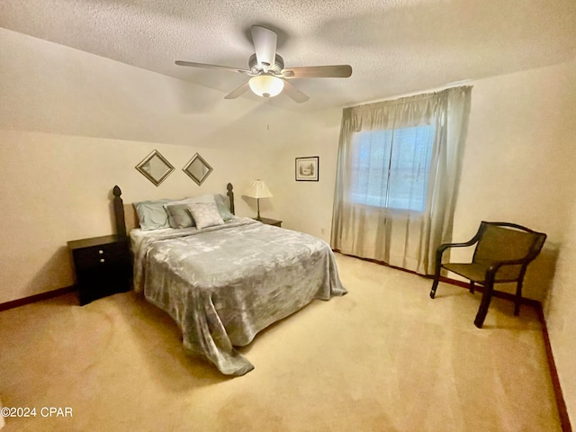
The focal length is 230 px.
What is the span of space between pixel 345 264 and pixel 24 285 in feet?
12.1

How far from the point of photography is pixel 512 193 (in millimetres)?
2406

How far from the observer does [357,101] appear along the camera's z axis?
10.7 feet

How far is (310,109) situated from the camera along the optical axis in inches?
143

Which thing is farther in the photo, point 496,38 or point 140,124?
point 140,124

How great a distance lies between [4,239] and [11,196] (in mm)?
425

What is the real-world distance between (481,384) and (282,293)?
1469mm

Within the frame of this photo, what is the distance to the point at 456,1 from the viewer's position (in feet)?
4.37

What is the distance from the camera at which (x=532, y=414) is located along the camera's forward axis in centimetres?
133

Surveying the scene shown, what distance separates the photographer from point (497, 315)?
7.33 feet

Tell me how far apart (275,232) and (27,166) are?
2.55 m

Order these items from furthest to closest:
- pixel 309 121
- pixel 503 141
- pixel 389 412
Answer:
pixel 309 121 > pixel 503 141 > pixel 389 412

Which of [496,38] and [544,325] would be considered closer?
[496,38]

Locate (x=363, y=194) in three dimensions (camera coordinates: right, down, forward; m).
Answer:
(1.11, -0.31, 3.46)

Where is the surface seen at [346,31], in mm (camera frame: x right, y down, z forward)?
(407, -1271, 1621)

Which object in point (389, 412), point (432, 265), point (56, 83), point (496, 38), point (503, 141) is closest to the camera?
point (389, 412)

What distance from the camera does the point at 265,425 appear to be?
1.27 metres

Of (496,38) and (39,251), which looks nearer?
(496,38)

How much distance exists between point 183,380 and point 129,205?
2.28 metres

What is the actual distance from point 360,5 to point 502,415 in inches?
97.9

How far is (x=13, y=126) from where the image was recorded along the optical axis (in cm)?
217

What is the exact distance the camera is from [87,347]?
5.97 feet

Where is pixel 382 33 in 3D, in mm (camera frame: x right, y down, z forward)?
(666, -1278, 1646)
